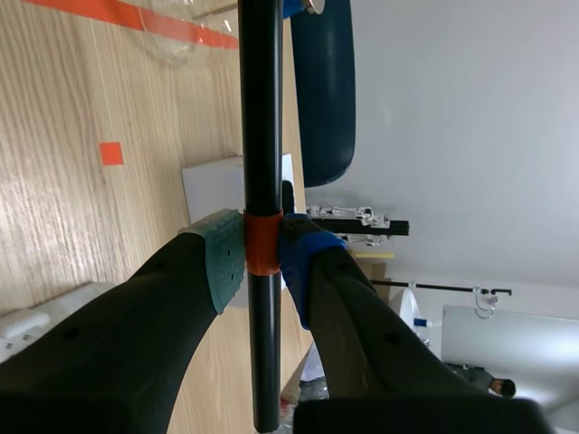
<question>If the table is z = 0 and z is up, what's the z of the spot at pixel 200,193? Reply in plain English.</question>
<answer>The spot at pixel 200,193 is 0.02m above the table.</answer>
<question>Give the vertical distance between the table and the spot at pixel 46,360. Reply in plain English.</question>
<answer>The spot at pixel 46,360 is 0.20m above the table.</answer>
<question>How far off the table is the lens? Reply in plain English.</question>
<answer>The camera is 0.26m above the table.</answer>
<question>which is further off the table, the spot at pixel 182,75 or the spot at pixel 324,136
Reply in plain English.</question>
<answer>The one that's higher is the spot at pixel 324,136.</answer>
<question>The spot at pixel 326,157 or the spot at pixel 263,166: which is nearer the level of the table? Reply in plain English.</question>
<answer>The one that's lower is the spot at pixel 326,157.</answer>
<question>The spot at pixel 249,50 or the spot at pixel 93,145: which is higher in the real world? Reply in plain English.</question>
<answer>The one that's higher is the spot at pixel 249,50.</answer>
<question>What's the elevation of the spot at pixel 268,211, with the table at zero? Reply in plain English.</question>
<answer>The spot at pixel 268,211 is 0.21m above the table.</answer>
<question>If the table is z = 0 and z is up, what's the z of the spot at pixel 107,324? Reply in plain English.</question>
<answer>Relative to the table, the height of the spot at pixel 107,324 is 0.21m.</answer>
